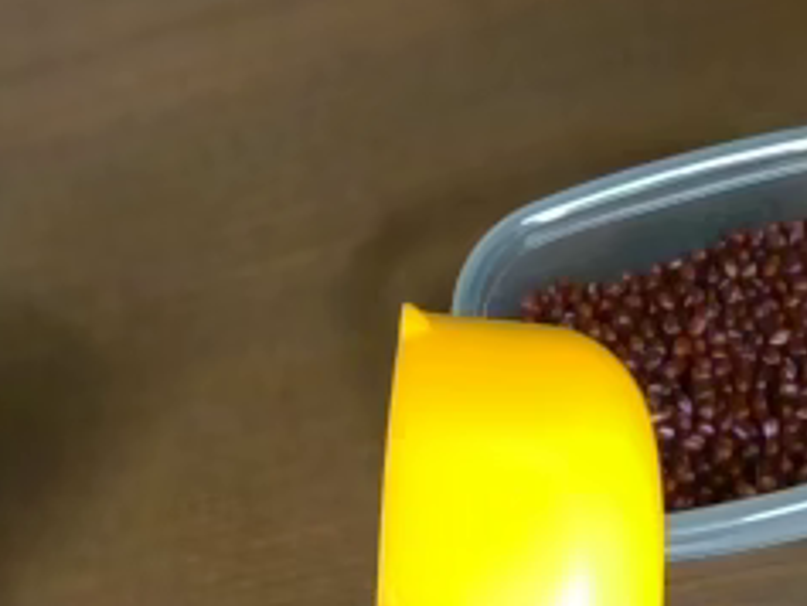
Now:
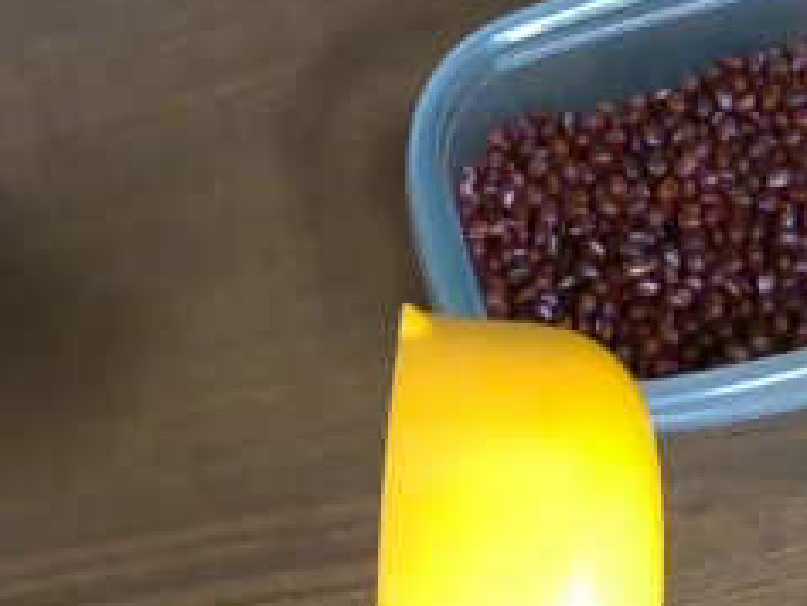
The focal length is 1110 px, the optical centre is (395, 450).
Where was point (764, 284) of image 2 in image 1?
[769, 429]
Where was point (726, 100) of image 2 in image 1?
[732, 269]
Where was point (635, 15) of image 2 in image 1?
[650, 198]
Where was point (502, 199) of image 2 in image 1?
hidden
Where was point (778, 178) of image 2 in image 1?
[779, 337]
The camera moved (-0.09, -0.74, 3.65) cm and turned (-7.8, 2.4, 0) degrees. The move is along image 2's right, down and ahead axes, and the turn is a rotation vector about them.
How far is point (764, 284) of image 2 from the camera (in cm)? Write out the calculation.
In image 1: (769, 429)
Lens distortion: small
Without the rotation = (769, 429) rotated by (7.8, -2.4, 0) degrees = (722, 278)
Shift in x = 722 - 764 = -42 px
Pixels from centre = 722 - 395 = 327 px
Depth = (focal length * move right - pixels from centre * move ahead) / shift = (1110 * (-0.09) - 327 * 3.65) / (-42) = (-99.9 - 1193.55) / (-42) = -1293.45 / (-42) = 30.8 cm
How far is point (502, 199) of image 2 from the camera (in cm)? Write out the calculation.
In image 1: hidden, so can't triangulate
Depth ≈ 31.3 cm
